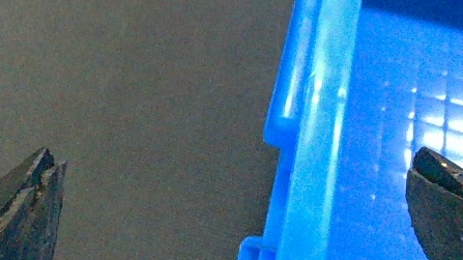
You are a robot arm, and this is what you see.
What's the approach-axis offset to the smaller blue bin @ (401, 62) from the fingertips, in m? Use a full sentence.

Along where the gripper points, the separation between its tips and the smaller blue bin @ (401, 62) is 0.212 m.

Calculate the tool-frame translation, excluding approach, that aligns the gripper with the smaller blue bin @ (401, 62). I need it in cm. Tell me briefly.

Move 15.1 cm to the right and 9.3 cm down.

